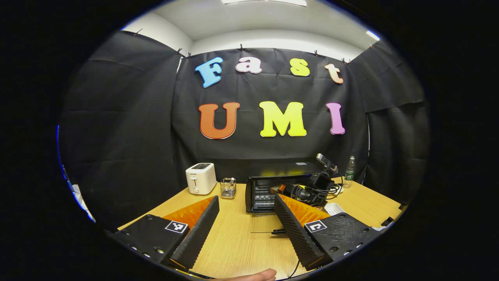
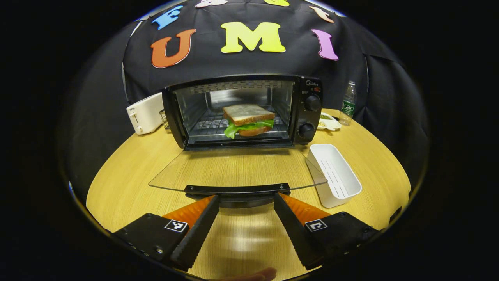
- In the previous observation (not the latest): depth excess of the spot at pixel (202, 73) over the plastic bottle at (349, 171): 0.369 m
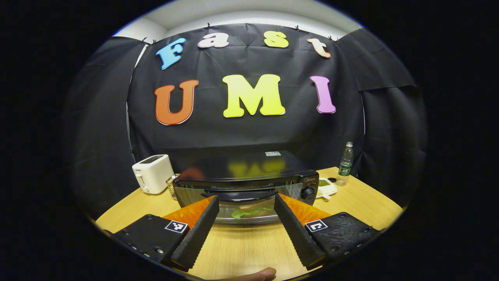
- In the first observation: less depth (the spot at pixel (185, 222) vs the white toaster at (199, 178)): the spot at pixel (185, 222)
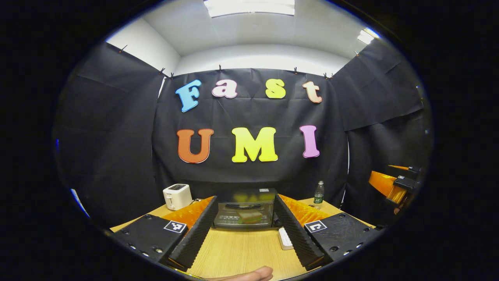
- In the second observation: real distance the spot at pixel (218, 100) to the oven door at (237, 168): 0.321 m
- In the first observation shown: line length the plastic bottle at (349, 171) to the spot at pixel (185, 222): 0.774 m
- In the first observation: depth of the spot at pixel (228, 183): 0.592 m
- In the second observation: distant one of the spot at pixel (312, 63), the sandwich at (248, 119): the spot at pixel (312, 63)
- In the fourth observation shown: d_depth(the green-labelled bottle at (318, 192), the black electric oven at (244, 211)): 0.110 m
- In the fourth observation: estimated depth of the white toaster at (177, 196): 0.555 m
